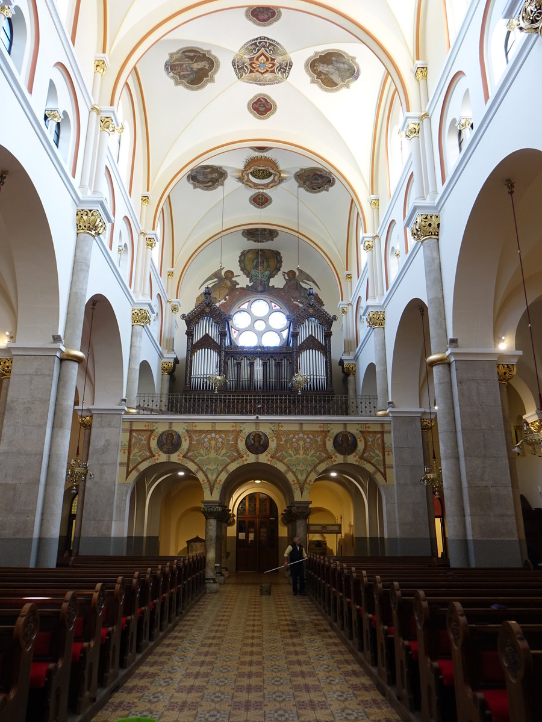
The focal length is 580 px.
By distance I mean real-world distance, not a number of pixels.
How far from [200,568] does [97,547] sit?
302 centimetres

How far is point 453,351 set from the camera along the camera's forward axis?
11.6m

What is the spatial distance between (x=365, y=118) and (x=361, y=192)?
2.39m

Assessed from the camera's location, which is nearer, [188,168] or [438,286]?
[438,286]

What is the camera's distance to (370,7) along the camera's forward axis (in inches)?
580

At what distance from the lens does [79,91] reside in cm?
1320

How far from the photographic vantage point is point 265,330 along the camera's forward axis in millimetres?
28219

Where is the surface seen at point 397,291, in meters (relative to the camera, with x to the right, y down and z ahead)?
(3.62, -2.00, 16.77)

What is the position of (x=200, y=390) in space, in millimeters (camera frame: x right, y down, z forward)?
(-2863, 1216, 23844)

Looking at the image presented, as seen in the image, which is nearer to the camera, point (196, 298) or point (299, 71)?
point (299, 71)

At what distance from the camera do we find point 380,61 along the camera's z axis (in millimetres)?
15727

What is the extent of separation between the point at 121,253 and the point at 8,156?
307 inches

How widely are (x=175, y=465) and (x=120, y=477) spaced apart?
1951 mm

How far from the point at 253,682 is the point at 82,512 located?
1150cm

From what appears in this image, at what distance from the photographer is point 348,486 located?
78.2 ft

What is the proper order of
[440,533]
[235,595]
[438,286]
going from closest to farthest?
[438,286] < [235,595] < [440,533]

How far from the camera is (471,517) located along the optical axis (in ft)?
35.6

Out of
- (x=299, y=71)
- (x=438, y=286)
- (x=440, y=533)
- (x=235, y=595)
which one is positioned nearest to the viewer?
(x=438, y=286)

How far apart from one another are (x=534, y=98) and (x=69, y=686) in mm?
9150

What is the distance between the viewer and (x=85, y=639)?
526cm

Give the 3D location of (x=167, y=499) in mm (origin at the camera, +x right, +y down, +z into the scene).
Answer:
(-4344, 5814, 24578)

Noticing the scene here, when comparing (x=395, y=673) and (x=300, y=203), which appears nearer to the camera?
(x=395, y=673)

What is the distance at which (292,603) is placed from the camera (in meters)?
13.5
